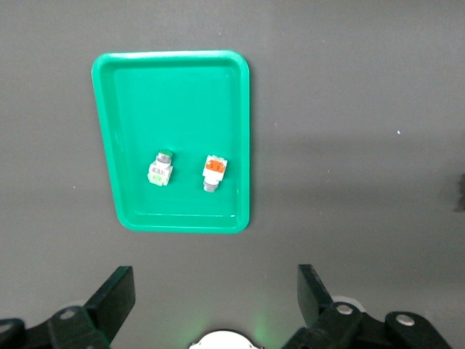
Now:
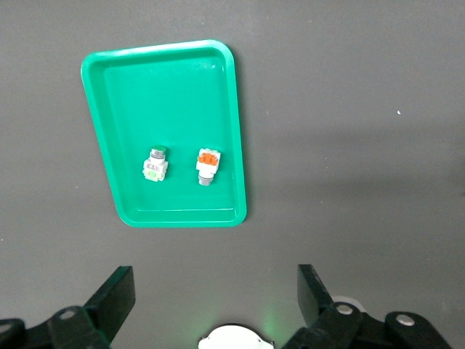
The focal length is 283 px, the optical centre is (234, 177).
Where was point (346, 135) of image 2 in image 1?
[349, 150]
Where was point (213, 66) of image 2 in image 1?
[227, 76]
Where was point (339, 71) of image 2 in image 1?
[347, 89]
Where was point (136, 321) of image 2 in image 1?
[125, 326]
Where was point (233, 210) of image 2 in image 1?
[235, 217]
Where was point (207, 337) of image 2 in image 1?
[198, 342]
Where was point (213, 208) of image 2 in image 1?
[215, 214]
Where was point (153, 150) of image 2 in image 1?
[160, 154]
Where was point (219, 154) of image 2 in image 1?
[225, 161]
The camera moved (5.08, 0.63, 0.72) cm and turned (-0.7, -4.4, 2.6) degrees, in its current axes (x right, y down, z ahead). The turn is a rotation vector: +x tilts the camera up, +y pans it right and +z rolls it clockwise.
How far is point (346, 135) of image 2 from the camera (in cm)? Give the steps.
Match in image 1: (349, 150)
Lens distortion: small
With the camera's turn undone = (349, 150) rotated by (0.7, 4.4, -2.6) degrees = (374, 140)
Shift in x = 374 - 346 = 28 px
Pixels from centre = 374 - 234 = 140 px
Depth = (focal length · move right - pixels from centre · move ahead) / shift = (283 · 5.08 - 140 · 0.72) / 28 = (1437.64 - 100.8) / 28 = 1336.84 / 28 = 47.7 cm
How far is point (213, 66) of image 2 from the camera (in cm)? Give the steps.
Match in image 1: (227, 76)
Lens distortion: small
With the camera's turn undone = (227, 76) rotated by (0.7, 4.4, -2.6) degrees = (244, 72)
Shift in x = 244 - 213 = 31 px
Pixels from centre = 244 - 234 = 10 px
Depth = (focal length · move right - pixels from centre · move ahead) / shift = (283 · 5.08 - 10 · 0.72) / 31 = (1437.64 - 7.2) / 31 = 1430.44 / 31 = 46.1 cm
